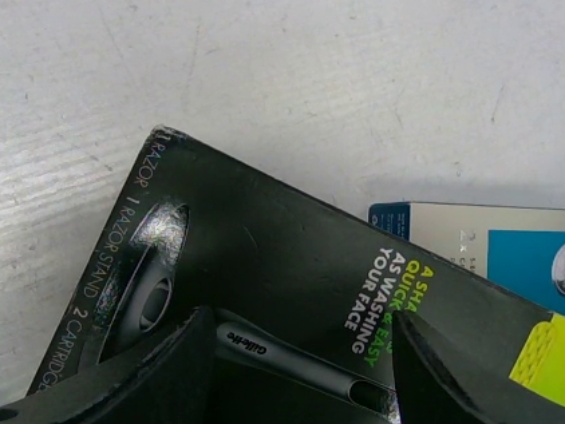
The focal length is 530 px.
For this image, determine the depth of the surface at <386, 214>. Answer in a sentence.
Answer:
I'd estimate 22.9cm.
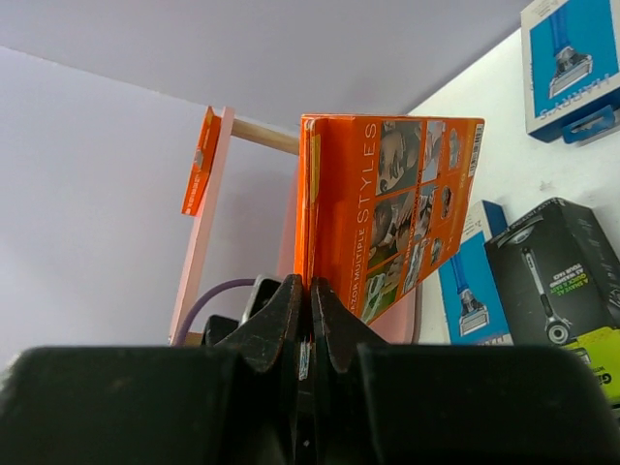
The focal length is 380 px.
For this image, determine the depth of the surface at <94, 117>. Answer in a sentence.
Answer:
I'd estimate 76.6cm.
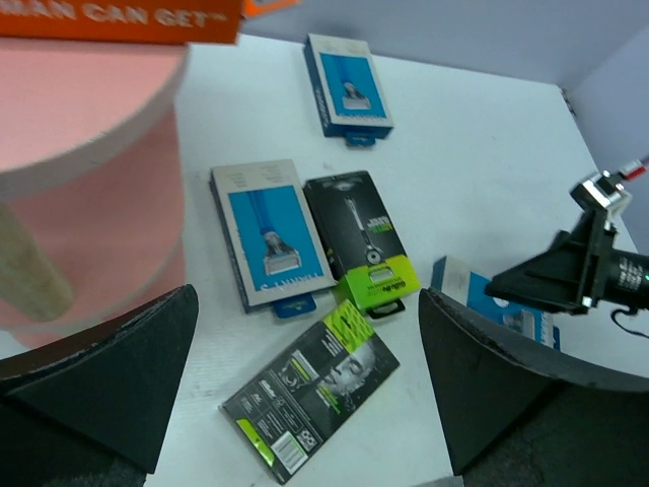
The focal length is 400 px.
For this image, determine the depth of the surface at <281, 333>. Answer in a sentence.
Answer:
I'd estimate 48.7cm.
